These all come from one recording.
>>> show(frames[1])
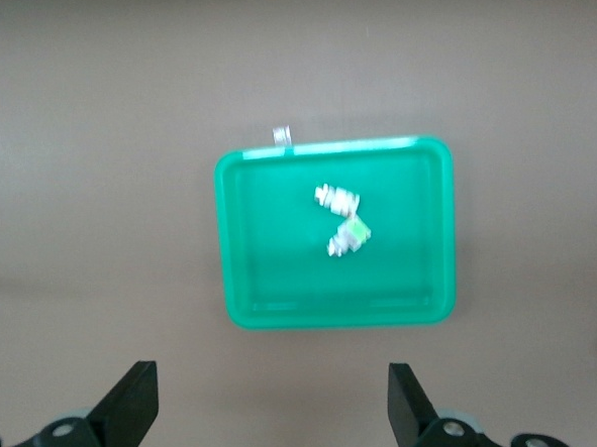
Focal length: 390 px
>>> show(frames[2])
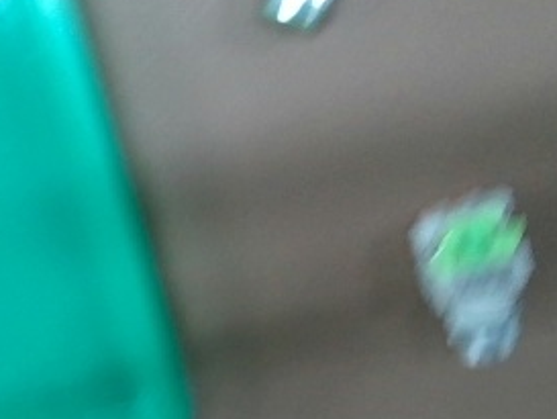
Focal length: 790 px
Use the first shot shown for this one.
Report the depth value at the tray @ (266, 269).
23.6 in

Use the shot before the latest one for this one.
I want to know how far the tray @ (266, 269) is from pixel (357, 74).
12.4 in

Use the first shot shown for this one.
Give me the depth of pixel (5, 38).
23.4 in

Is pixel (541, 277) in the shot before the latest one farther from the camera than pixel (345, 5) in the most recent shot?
yes

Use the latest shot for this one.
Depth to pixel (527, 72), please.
13.8 in

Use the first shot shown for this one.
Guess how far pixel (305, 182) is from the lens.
22.7 in

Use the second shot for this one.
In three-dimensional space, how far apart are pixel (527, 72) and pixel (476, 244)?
3.0 in

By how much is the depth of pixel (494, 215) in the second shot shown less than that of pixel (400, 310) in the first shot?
9.5 in

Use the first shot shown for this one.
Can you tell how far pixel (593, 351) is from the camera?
22.5 in

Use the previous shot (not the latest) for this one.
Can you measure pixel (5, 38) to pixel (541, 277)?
34.6 in

